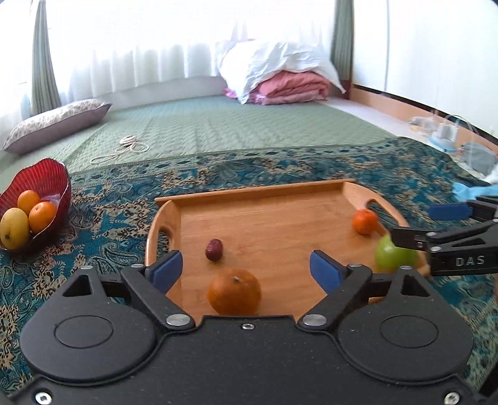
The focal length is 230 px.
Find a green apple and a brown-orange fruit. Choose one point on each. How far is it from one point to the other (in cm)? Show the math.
Green apple: pixel (389, 256), depth ≈ 23.2 cm
Brown-orange fruit: pixel (234, 293), depth ≈ 19.8 cm
Offset across the image ≈ 18.2 cm
Depth offset = 23.2 - 19.8 = 3.4 cm
Total distance = √(offset across the image² + depth offset²) = √(18.2² + 3.4²) = 18.5 cm
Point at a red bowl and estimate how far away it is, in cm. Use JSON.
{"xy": [50, 182], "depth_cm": 36.0}
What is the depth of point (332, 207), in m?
0.38
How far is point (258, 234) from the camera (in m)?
0.33
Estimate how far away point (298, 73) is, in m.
1.23
